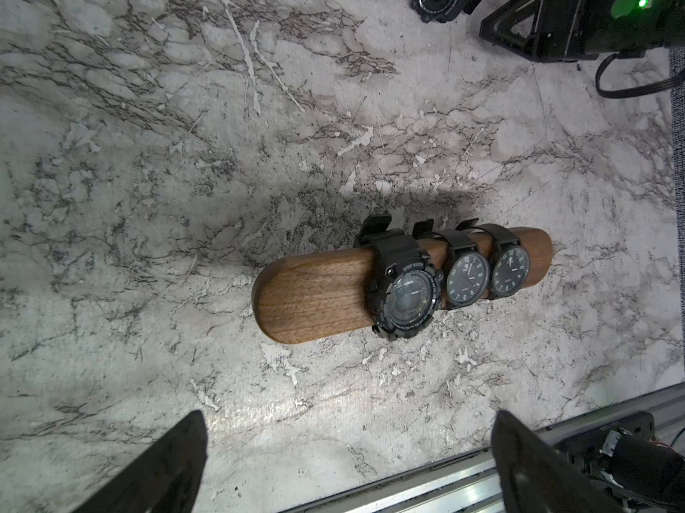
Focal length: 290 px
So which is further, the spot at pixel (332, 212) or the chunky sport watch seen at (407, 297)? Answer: The spot at pixel (332, 212), by depth.
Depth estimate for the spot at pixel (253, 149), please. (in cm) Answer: Approximately 24.3 cm.
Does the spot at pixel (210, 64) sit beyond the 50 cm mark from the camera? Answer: No.
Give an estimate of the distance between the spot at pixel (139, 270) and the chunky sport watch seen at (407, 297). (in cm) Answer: About 19.2 cm apart.
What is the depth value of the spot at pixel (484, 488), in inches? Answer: About 12.4 in.
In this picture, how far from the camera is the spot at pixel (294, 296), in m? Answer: That's 0.169 m.
